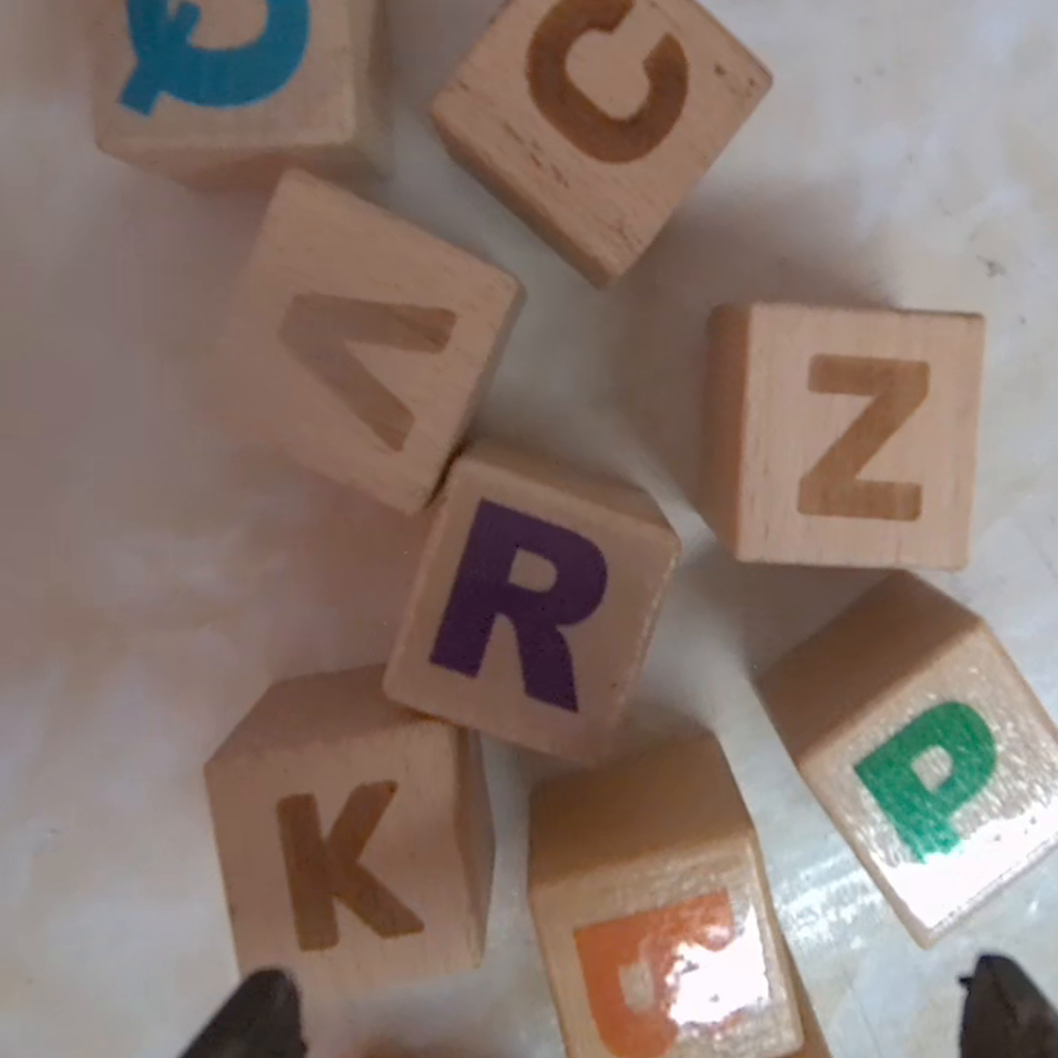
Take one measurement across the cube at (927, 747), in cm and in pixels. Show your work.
Real size ≈ 2.9 cm
Opposite edges: (830, 815), (1025, 681)
Size in pixels = √((1025 − 830)² + (815 − 681)²) = 237 px
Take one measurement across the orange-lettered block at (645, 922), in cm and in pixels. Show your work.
Real size ≈ 2.9 cm
Opposite edges: (541, 950), (767, 890)
Size in pixels = √((767 − 541)² + (950 − 890)²) = 234 px
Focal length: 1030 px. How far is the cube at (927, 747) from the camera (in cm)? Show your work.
Distance = focal length × real size ÷ size in pixels = 1030 × 2.9 ÷ 237 = 12.6 cm
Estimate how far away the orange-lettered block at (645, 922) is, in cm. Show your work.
Distance = focal length × real size ÷ size in pixels = 1030 × 2.9 ÷ 234 = 12.8 cm
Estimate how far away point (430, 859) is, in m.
0.13
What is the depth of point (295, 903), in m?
0.12
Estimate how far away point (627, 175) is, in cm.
12.1
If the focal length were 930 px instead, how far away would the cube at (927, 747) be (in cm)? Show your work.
Distance = focal length × real size ÷ size in pixels = 930 × 2.9 ÷ 237 = 11.4 cm
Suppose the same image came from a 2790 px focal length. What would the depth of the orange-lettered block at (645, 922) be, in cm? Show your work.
Distance = focal length × real size ÷ size in pixels = 2790 × 2.9 ÷ 234 = 34.6 cm
